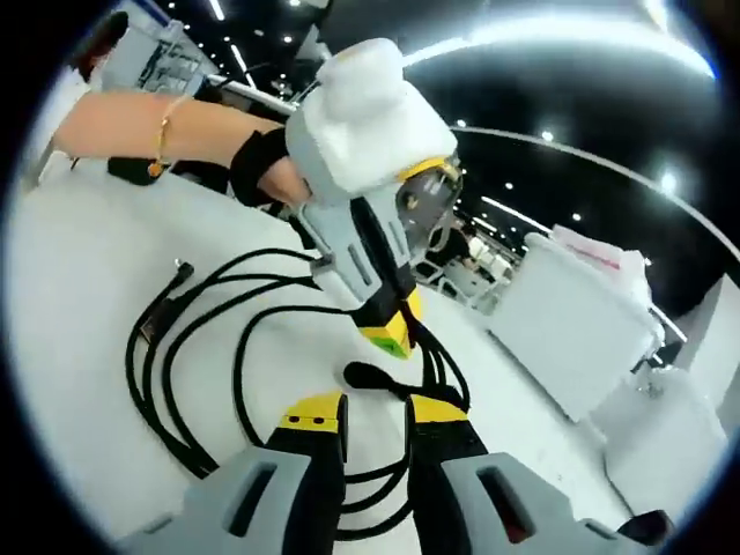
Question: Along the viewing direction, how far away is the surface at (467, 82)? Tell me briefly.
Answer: Looks like 93.6 inches.

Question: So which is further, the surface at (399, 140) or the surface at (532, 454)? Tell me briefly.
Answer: The surface at (532, 454) sits farther back.

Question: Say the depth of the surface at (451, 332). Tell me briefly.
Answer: Close to 15.6 inches.

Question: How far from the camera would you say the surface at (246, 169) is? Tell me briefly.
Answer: It's roughly 4.4 inches from the lens.

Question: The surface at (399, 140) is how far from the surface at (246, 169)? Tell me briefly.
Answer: roughly 3.3 inches

